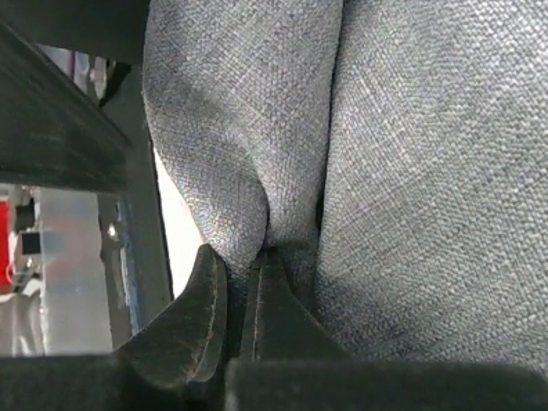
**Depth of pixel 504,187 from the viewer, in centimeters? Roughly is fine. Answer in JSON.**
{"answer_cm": 10}

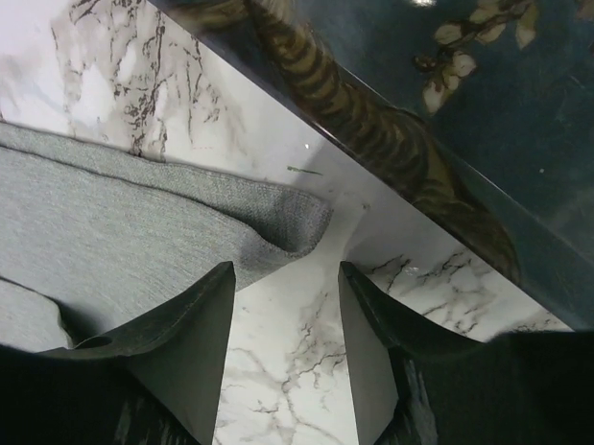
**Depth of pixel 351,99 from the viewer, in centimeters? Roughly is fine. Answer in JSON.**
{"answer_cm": 10}

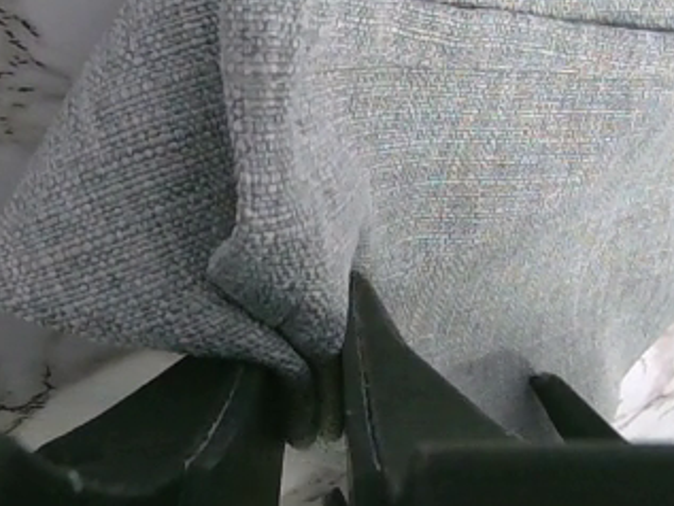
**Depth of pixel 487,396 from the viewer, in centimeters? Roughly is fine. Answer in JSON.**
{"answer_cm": 22}

